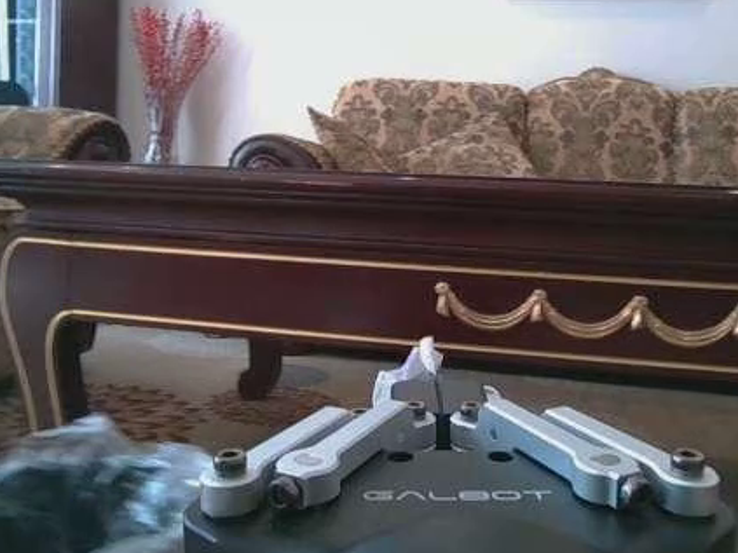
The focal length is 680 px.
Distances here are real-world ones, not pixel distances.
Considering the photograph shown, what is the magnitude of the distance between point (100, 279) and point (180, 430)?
58.3 cm

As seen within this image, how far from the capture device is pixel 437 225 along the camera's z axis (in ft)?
2.591

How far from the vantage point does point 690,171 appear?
2.311 meters

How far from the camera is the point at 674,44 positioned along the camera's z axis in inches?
102.02

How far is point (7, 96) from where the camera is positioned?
297.7 centimetres

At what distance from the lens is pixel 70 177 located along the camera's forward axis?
2.882 feet

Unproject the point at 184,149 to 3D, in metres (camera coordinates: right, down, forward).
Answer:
(-0.849, -0.589, 3.160)

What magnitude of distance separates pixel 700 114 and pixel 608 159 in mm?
357

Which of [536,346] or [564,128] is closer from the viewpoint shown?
[536,346]

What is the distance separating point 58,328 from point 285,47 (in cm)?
231.3

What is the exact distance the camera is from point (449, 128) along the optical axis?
250.4 centimetres

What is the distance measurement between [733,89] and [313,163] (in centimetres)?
152.7

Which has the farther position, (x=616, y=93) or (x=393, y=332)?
(x=616, y=93)

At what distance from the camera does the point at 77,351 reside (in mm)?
991

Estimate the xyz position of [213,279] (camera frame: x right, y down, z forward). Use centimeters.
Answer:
(-19.5, 0.4, 87.5)

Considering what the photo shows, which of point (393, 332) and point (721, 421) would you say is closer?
point (393, 332)

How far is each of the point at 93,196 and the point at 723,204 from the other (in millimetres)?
750

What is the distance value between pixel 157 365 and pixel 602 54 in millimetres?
2036

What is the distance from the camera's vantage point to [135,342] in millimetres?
2163

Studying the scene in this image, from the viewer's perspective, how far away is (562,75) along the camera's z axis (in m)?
2.711

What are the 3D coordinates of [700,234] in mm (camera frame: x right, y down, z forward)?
(357, -45, 717)

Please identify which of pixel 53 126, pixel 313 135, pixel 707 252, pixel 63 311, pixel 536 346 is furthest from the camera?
pixel 313 135

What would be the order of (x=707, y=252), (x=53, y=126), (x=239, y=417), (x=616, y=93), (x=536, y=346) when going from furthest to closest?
(x=616, y=93) > (x=53, y=126) > (x=239, y=417) > (x=536, y=346) > (x=707, y=252)
